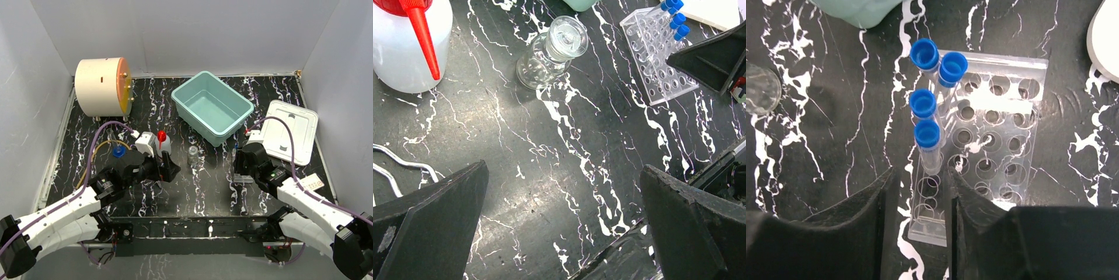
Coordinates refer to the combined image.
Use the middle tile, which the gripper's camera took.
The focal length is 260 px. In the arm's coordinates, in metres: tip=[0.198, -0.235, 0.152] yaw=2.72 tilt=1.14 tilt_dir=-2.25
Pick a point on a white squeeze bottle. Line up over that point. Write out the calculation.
White squeeze bottle: pixel (394, 46)
Going straight down, the gripper lands at: (499, 178)
Error right in the picture ≈ -0.094 m
Error up in the picture ≈ 0.075 m
Picture right, in the arm's axes = (cos(yaw), sin(yaw)) = (cos(2.72), sin(2.72)) = (-0.912, 0.409)
Picture up, in the arm's axes = (-sin(yaw), cos(yaw)) = (-0.409, -0.912)
Move = error right × picture right + error up × picture up = -0.094 × (-0.912, 0.409) + 0.075 × (-0.409, -0.912) = (0.055, -0.107) m
New position = tip + move = (0.198, -0.235) + (0.055, -0.107) = (0.253, -0.342) m
Length of the move = √(0.055² + (-0.107)²) = 0.120 m
Lined up before moving (within 0.02 m)? 0.120 ≥ 0.02, so no
